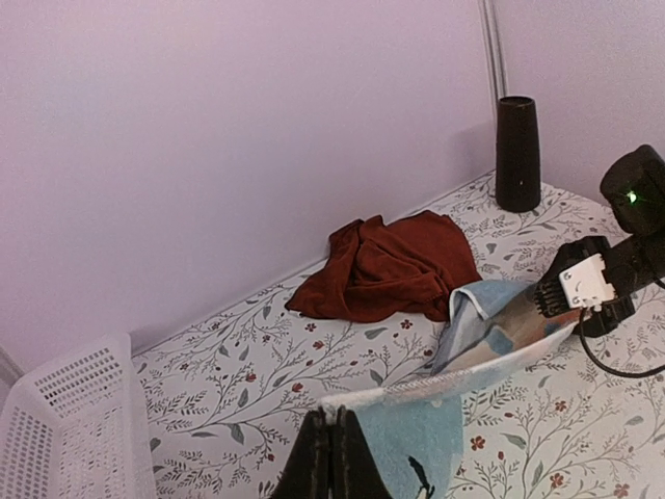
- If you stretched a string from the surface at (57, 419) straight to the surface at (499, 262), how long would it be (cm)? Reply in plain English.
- The distance of the surface at (57, 419) from the surface at (499, 262) is about 78 centimetres.
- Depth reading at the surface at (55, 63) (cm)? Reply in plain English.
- The distance between the lens and the surface at (55, 63) is 35 centimetres.
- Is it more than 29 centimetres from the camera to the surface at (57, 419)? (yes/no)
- yes
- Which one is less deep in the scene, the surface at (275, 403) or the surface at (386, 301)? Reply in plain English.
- Comparing the surface at (275, 403) and the surface at (386, 301), the smaller distance from the camera belongs to the surface at (275, 403).
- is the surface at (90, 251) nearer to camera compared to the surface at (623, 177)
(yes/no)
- no
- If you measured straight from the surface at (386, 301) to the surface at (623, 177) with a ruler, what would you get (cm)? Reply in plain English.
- Between the surface at (386, 301) and the surface at (623, 177), the distance is 35 centimetres.
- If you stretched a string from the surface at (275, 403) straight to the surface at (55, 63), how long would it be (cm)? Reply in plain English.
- Going straight from the surface at (275, 403) to the surface at (55, 63) covers 56 centimetres.
